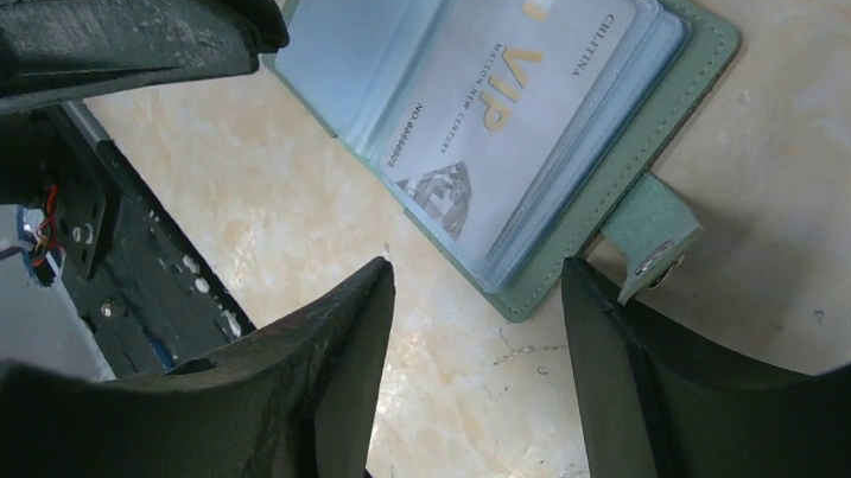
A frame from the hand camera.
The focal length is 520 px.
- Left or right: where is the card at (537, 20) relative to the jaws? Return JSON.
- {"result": "right"}
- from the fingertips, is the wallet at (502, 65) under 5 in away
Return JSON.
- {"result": true}
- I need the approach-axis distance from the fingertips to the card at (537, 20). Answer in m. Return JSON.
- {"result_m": 0.050}
